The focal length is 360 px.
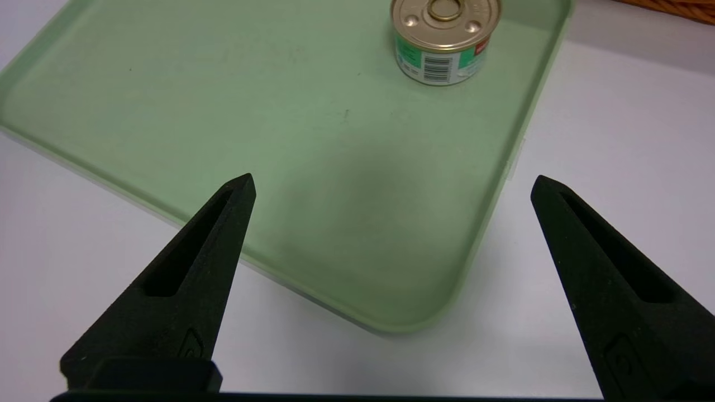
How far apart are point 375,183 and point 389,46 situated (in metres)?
0.109

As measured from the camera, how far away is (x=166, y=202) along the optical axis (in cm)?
23.8

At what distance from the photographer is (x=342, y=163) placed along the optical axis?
231mm

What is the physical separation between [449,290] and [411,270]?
0.023 m

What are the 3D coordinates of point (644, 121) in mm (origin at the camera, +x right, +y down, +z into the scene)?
(173, -50, 218)

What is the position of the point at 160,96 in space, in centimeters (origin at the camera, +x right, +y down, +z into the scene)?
(-15.1, -8.0, 27.1)

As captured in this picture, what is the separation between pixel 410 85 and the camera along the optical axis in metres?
0.247

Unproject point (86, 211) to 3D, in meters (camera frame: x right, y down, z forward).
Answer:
(-0.187, 0.005, 0.245)

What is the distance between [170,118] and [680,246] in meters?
0.328

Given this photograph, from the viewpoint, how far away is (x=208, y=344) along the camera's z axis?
3.25 inches

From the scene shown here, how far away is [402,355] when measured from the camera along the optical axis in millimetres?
188

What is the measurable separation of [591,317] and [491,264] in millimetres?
116

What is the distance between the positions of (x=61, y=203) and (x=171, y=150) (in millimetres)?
84

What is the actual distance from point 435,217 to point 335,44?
15.2 cm

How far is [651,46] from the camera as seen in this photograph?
9.33 inches

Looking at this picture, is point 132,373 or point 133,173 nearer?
point 132,373

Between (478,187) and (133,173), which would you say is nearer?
(478,187)

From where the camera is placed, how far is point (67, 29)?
1.028 ft

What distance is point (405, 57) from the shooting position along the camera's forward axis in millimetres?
232

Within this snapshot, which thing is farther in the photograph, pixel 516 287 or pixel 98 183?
pixel 98 183

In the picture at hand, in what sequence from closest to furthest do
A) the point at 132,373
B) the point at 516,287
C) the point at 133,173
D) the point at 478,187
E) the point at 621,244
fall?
the point at 132,373
the point at 621,244
the point at 516,287
the point at 478,187
the point at 133,173

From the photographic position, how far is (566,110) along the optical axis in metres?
0.228

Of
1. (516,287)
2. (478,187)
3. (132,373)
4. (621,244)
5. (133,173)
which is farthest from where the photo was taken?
(133,173)
